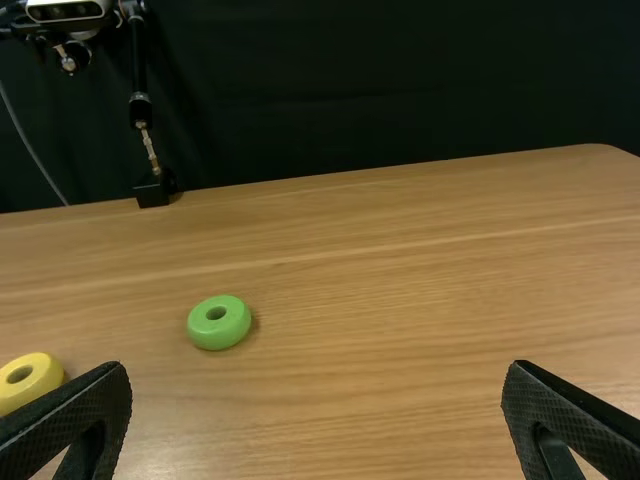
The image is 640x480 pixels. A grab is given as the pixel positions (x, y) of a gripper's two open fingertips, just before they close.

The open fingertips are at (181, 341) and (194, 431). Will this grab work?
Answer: No

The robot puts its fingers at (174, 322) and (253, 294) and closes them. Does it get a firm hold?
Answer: No

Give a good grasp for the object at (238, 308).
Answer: [[177, 344], [262, 313]]

